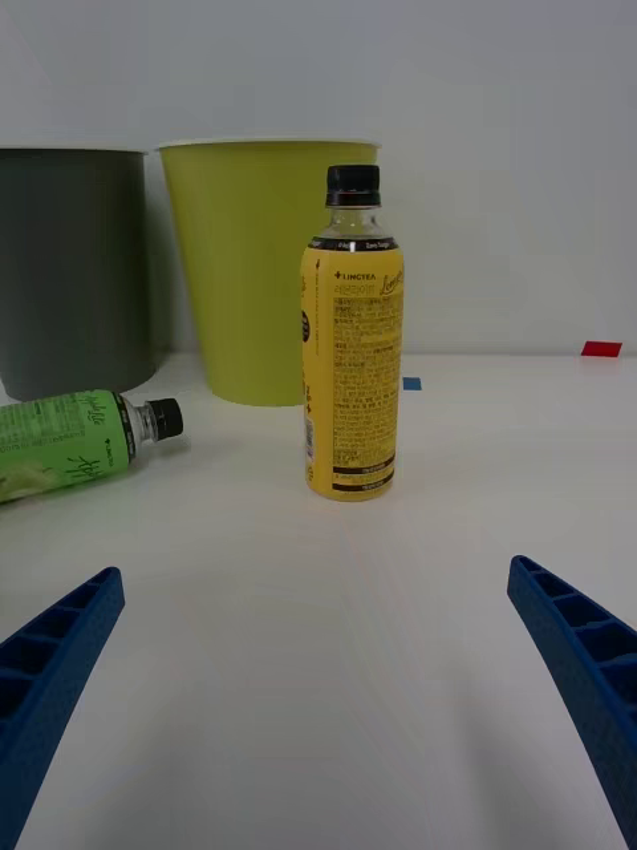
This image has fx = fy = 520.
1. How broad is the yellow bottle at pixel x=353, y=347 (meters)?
around 0.060 meters
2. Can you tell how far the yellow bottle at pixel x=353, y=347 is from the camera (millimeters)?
around 307 millimeters
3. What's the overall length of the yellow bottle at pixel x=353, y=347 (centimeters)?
around 20.7 centimeters
